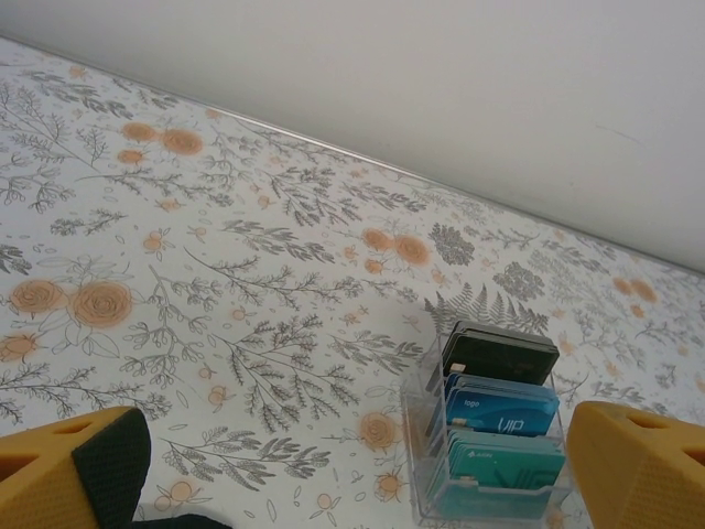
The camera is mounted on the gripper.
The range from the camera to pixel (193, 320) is 0.329 m.
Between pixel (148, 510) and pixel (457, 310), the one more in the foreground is pixel (148, 510).
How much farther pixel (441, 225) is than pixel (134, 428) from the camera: 0.423 m.
